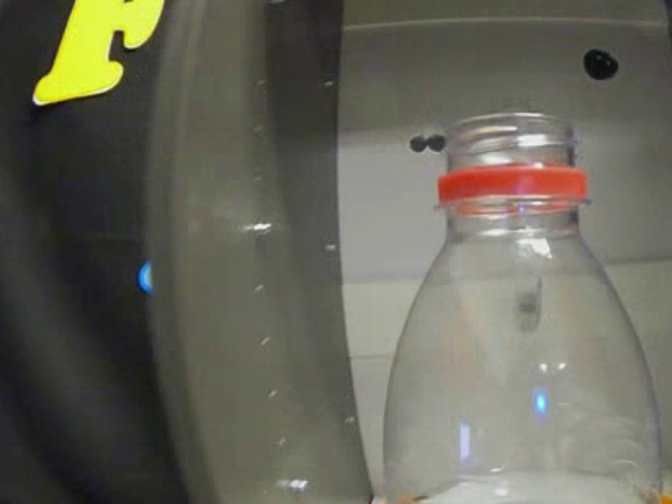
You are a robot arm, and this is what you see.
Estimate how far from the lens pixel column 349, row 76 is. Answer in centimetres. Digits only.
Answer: 51.1
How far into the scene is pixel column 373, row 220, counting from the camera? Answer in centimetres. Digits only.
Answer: 48.9
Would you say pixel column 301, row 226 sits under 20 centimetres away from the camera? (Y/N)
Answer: N
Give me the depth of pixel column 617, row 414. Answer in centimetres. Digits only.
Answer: 8.2
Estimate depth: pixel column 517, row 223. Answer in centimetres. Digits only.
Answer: 9.5
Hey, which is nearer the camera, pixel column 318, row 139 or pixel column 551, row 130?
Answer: pixel column 551, row 130
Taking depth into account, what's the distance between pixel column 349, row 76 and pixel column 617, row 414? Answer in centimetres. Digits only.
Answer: 49.2
